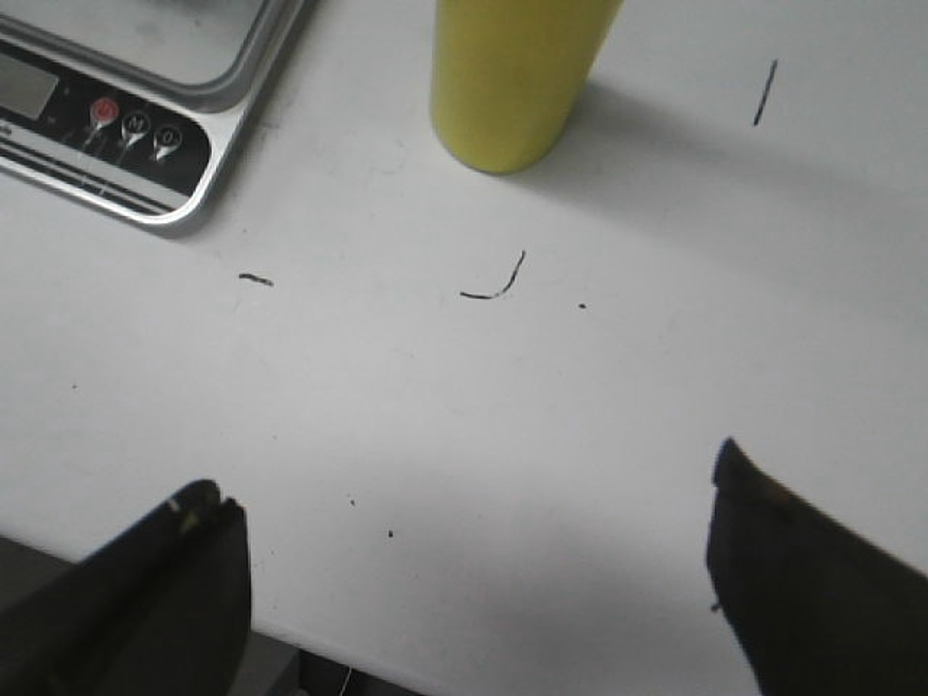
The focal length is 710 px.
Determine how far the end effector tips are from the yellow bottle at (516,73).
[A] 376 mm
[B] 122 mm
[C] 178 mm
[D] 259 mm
C
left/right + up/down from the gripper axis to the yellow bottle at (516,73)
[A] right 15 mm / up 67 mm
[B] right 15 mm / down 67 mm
A
